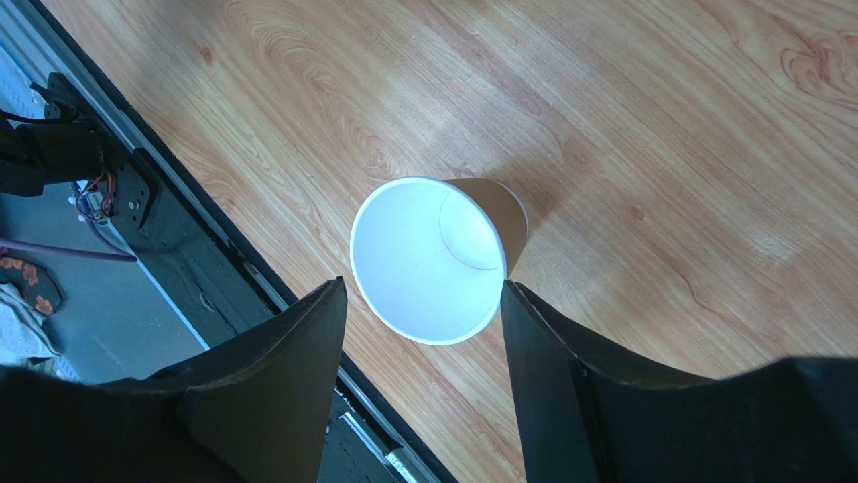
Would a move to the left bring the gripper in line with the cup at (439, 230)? No
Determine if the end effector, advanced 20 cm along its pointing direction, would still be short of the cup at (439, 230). No
